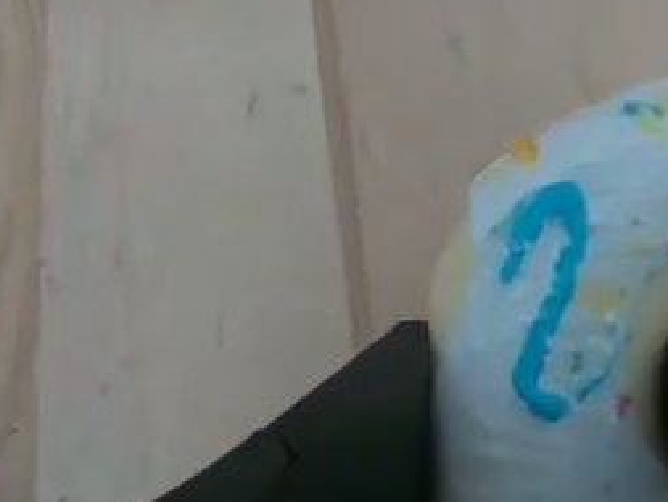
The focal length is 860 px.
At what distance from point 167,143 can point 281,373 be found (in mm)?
42

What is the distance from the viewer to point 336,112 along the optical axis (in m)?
0.14

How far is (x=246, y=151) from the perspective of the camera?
14.0 cm

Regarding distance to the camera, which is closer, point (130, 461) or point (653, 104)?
point (653, 104)

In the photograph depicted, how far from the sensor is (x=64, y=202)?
5.42 inches

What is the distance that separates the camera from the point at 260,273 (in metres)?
0.13

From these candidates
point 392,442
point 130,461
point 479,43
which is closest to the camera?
point 392,442

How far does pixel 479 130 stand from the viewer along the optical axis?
13.9 cm

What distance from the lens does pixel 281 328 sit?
129 millimetres

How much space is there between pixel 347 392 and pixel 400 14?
0.281ft

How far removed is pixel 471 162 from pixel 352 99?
0.074 feet

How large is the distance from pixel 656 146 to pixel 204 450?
73 mm

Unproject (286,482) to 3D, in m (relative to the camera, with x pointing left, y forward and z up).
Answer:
(0.003, 0.067, -0.017)

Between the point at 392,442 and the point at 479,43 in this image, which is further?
the point at 479,43

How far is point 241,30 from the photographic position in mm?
148

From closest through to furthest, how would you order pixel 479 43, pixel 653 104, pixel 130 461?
pixel 653 104, pixel 130 461, pixel 479 43

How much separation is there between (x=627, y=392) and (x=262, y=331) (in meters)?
0.06

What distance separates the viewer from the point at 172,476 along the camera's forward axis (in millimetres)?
122

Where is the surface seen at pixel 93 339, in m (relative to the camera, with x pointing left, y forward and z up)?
(0.033, 0.130, -0.012)

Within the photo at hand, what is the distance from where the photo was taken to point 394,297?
0.13 meters

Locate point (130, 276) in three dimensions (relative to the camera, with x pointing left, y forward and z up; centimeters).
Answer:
(2.9, 13.3, -0.3)

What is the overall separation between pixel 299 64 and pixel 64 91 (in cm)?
3.8
